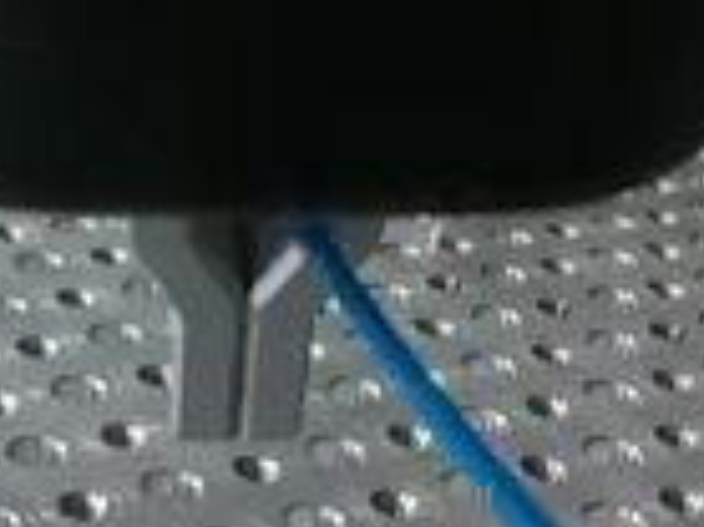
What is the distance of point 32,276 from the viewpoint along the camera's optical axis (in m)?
0.264

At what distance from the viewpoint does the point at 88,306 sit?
0.843 feet

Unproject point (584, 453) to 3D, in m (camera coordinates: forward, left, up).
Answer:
(0.242, -0.035, -0.029)

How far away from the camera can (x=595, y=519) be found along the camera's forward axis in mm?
225

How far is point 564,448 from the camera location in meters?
0.243

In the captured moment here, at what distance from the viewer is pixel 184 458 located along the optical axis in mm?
218

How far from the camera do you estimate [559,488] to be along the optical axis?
23.1 centimetres

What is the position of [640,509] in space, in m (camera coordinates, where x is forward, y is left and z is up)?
(0.230, -0.041, -0.036)

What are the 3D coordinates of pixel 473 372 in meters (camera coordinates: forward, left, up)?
(0.262, -0.020, -0.018)

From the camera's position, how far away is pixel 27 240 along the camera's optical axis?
0.276 metres

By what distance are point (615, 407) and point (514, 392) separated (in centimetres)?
1.6

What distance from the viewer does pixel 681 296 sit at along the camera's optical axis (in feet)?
1.008

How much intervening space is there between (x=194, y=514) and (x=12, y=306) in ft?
0.215

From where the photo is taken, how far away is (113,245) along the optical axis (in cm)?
28.1
